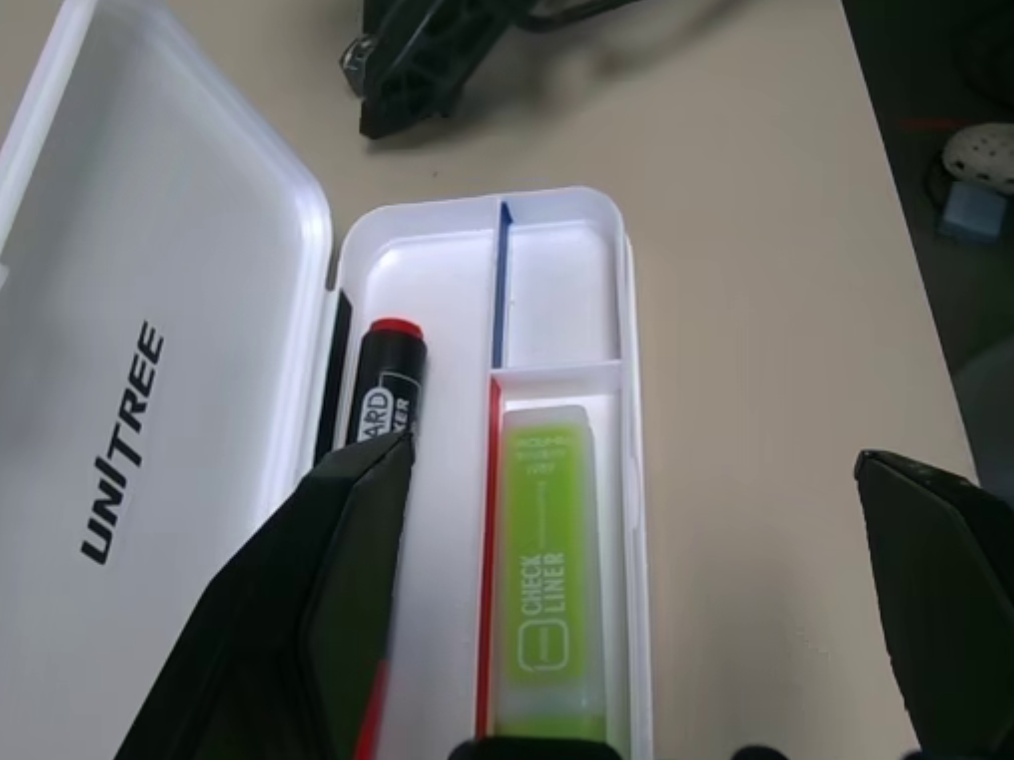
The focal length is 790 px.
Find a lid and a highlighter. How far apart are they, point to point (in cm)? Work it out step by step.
Lid: at (122, 358), depth ~ 16.6 cm
Highlighter: at (559, 575), depth ~ 18.5 cm
Difference in the image plane ~ 10.4 cm
Depth difference = 18.5 - 16.6 = 1.9 cm
Total distance = sqrt(difference in the image plane**2 + depth difference**2) = sqrt(10.4**2 + 1.9**2) = 10.6 cm
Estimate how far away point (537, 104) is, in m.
0.28
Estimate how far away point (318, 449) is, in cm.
21.7
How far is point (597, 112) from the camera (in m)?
0.27
